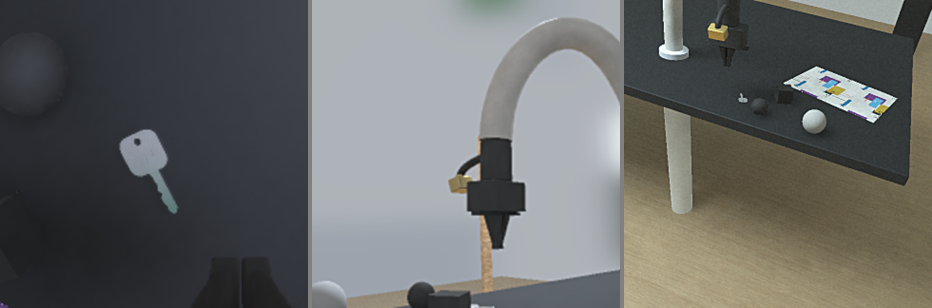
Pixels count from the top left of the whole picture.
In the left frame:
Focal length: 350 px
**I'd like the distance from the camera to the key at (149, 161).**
Its depth is about 19 cm.

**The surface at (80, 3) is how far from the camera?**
Close to 17 cm.

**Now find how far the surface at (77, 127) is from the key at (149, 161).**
Estimated: 5 cm.

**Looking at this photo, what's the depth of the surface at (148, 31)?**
Looks like 17 cm.

